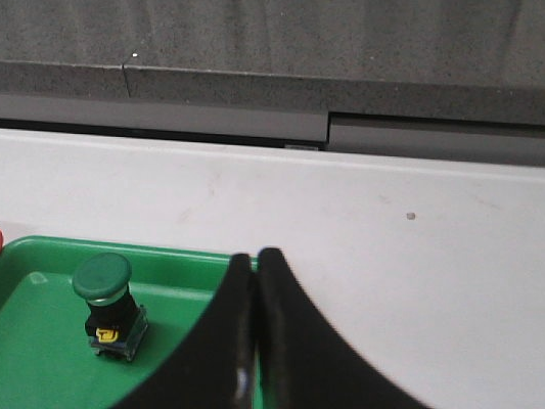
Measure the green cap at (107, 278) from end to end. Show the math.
Real size ≈ 3.8 cm
Opposite edges: (76, 268), (126, 285)
Size in pixels = √((126 - 76)² + (285 - 268)²) = 53 px
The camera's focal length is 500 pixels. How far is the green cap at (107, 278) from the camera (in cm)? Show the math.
Distance = focal length · real size / size in pixels = 500 · 3.8 / 53 = 35.8 cm
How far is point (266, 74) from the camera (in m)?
0.522
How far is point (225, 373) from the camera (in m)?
0.068
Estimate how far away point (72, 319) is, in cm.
40.5
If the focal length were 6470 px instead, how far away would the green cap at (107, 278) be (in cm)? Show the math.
Distance = focal length · real size / size in pixels = 6470 · 3.8 / 53 = 463.9 cm
